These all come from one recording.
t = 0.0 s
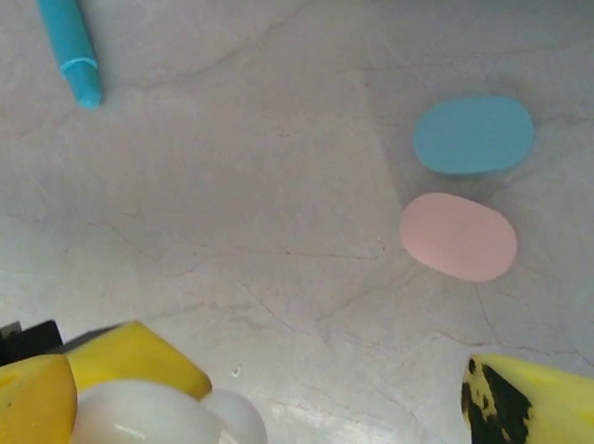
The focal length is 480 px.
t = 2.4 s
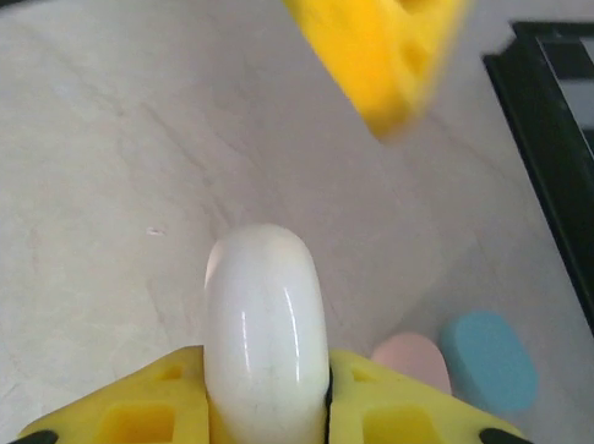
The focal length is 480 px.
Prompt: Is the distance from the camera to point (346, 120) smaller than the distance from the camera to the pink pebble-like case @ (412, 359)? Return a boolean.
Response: false

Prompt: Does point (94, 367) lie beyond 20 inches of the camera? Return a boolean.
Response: false

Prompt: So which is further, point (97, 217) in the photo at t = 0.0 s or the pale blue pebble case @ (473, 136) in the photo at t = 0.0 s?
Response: point (97, 217) in the photo at t = 0.0 s

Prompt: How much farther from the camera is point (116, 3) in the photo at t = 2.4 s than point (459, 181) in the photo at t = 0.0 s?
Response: 2.7 inches

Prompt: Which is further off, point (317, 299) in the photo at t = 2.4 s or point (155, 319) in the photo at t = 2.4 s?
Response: point (155, 319) in the photo at t = 2.4 s

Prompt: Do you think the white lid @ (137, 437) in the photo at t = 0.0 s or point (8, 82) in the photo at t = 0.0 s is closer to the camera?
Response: the white lid @ (137, 437) in the photo at t = 0.0 s

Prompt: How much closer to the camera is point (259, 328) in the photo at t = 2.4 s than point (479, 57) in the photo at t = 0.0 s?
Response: 8.1 inches

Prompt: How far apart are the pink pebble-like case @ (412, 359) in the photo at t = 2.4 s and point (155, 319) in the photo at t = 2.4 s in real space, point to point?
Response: about 5.9 inches

